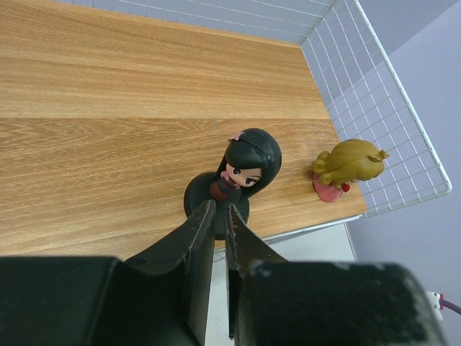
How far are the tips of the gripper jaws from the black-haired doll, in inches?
1.1 inches
